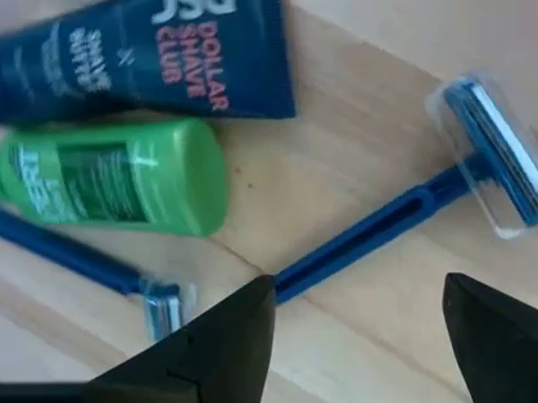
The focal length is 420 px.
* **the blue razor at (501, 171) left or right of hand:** right
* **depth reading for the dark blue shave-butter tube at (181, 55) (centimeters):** 11.5
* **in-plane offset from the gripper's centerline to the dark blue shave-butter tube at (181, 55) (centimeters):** left: 5.2; up: 6.0
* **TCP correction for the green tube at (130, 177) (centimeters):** left: 6.9; up: 2.6
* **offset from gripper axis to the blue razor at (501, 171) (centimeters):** right: 3.4; up: 3.1
